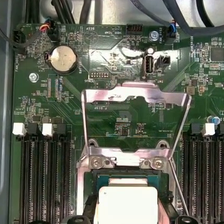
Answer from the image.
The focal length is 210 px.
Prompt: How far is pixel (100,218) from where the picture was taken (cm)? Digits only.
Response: 15.0

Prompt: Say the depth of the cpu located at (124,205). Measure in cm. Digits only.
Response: 15.0

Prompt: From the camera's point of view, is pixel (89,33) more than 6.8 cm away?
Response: Yes

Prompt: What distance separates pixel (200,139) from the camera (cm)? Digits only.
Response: 15.7

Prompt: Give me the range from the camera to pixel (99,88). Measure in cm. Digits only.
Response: 16.8

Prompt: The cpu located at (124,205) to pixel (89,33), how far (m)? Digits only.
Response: 0.134

